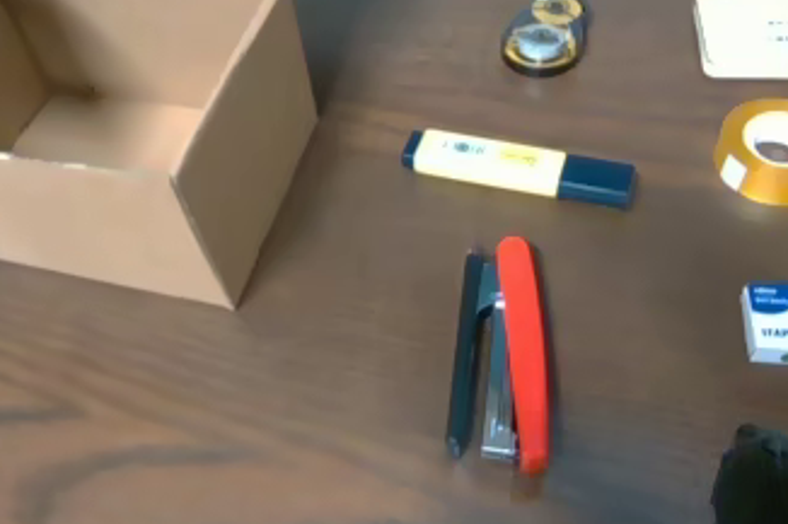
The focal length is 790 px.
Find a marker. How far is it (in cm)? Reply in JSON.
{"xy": [445, 155], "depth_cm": 40.9}
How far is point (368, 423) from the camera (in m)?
0.338
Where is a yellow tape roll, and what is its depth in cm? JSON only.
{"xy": [784, 148], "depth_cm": 37.4}
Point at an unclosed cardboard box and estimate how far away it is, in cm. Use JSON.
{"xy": [146, 51], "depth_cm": 45.7}
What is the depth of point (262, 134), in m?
0.384
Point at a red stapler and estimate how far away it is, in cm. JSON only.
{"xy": [499, 295], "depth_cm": 34.6}
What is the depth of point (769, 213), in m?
0.371
